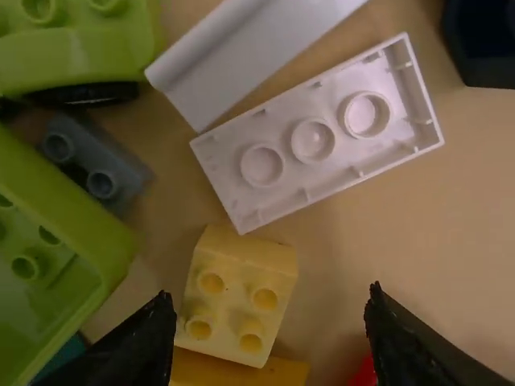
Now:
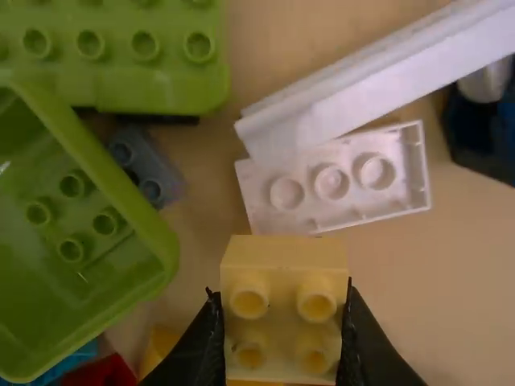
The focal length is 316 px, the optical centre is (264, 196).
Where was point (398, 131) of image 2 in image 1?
[382, 55]
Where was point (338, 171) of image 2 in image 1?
[318, 124]
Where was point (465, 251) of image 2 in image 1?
[503, 193]
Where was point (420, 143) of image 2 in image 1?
[412, 63]
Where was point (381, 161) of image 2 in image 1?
[369, 98]
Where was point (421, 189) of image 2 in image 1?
[427, 121]
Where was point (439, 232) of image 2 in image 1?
[465, 175]
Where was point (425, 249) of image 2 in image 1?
[450, 201]
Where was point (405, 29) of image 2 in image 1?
out of view
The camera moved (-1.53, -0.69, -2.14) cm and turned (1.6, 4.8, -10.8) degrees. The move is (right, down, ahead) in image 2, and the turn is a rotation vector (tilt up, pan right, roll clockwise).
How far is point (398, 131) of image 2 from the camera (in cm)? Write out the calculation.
Same point in image 1: (382, 55)
Lens distortion: small
With the camera's turn undone = (382, 55) rotated by (-1.6, -4.8, 10.8) degrees = (374, 90)
Disparity in y = 90 − 131 = -41 px
Pixels from centre = 90 − 196 = -106 px
Depth = (focal length × move down − pixels from centre × move ahead) / disparity = (316 × (-0.69) − (-106) × (-2.14)) / (-41) = (-218.04 − 226.84) / (-41) = -444.88 / (-41) = 10.9 cm
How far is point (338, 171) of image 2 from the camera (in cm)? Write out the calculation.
Same point in image 1: (318, 124)
Lens distortion: small
With the camera's turn undone = (318, 124) rotated by (-1.6, -4.8, 10.8) degrees = (302, 143)
Disparity in x = 302 − 338 = -36 px
Pixels from centre = 302 − 264 = 38 px
Depth = (focal length × move right − pixels from centre × move ahead) / disparity = (316 × (-1.53) − 38 × (-2.14)) / (-36) = (-483.48 − (-81.32)) / (-36) = -402.16 / (-36) = 11.2 cm
